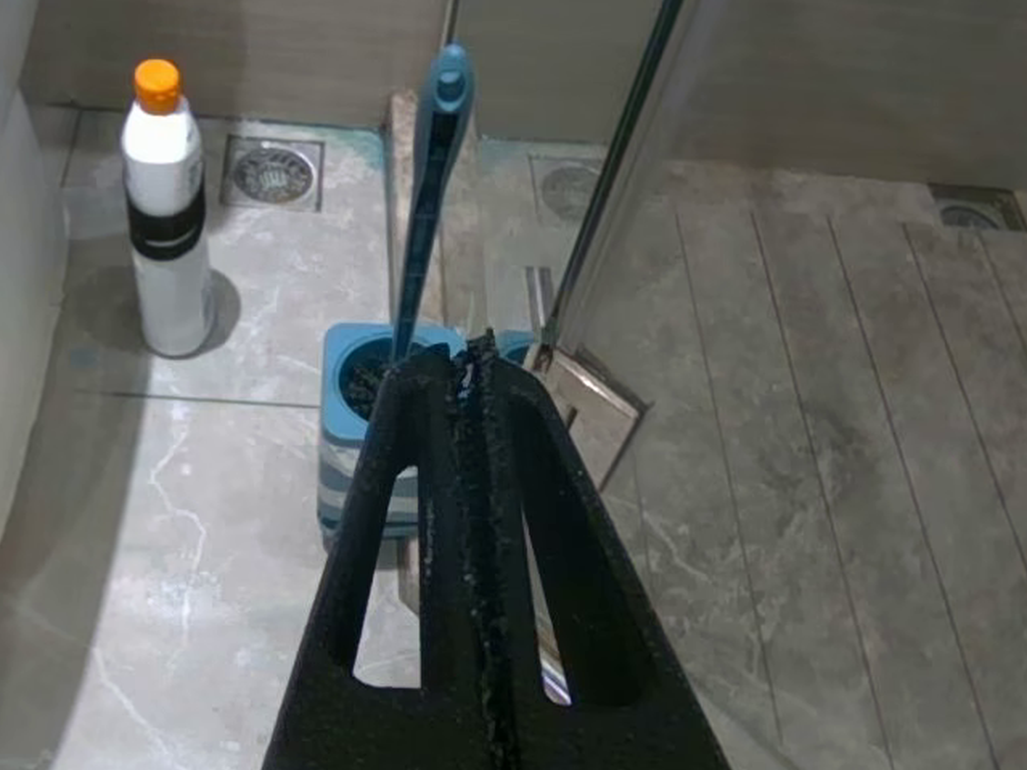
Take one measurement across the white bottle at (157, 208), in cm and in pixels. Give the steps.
Physical span ~ 5.8 cm
Edge pixels: (128, 211), (205, 204)
Apparent span = sqrt((205 - 128)**2 + (211 - 204)**2) = 77 px
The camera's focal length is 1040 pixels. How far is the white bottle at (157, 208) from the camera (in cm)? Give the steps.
Depth = focal length * physical span / apparent span = 1040 * 5.8 / 77 = 78.3 cm
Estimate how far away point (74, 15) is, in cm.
97.9
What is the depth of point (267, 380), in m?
0.91
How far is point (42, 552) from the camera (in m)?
0.81
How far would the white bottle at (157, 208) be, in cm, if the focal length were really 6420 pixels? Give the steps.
Depth = focal length * physical span / apparent span = 6420 * 5.8 / 77 = 483.6 cm
